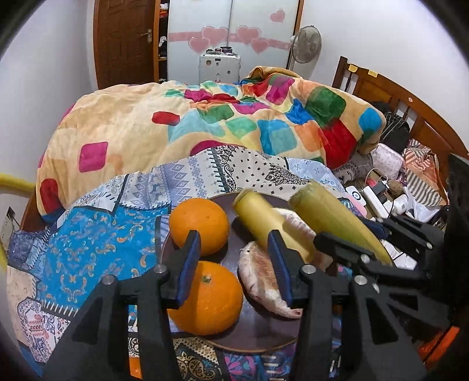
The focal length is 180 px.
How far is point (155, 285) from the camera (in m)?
0.063
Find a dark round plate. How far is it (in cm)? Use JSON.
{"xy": [258, 331], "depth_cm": 13.1}
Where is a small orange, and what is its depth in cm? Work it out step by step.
Location: (201, 214)
Opposite edges: (170, 214), (227, 236)
Apparent span = sqrt((227 - 170)^2 + (236 - 214)^2) = 61 px
Actual span: about 6.3 cm
Depth = focal length * actual span / apparent span = 180 * 6.3 / 61 = 18.6 cm
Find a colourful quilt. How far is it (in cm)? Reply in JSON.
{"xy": [114, 230], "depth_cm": 19.4}
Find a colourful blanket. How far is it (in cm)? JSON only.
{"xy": [121, 129], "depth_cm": 40.0}
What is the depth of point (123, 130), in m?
0.396
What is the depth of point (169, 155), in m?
0.358
